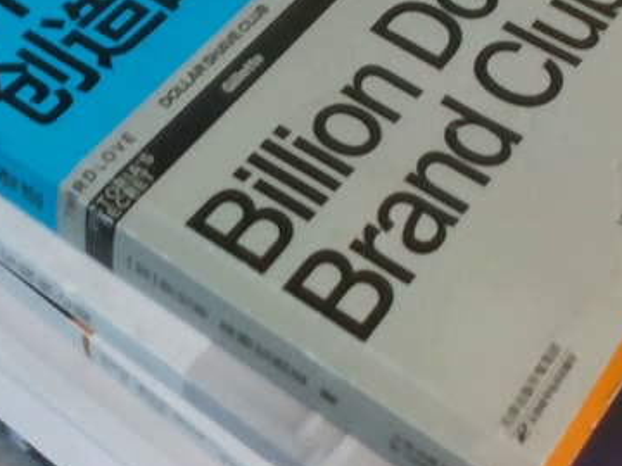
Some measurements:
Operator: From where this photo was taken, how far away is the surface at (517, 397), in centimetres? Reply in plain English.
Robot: The camera is separated from the surface at (517, 397) by 22.6 cm.
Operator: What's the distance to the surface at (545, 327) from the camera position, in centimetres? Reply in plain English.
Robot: In camera coordinates, the surface at (545, 327) has a depth of 23.6 cm.
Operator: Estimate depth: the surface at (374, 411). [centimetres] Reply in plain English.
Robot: The distance from the camera to the surface at (374, 411) is 22.6 cm.
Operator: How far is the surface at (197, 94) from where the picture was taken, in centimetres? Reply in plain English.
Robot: From the lens, the surface at (197, 94) is about 26.3 cm away.
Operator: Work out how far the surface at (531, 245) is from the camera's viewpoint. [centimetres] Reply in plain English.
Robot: The z-distance from the camera to the surface at (531, 245) is 24.8 cm.
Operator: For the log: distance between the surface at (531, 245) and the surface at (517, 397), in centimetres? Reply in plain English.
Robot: The distance of the surface at (531, 245) from the surface at (517, 397) is about 4.0 cm.
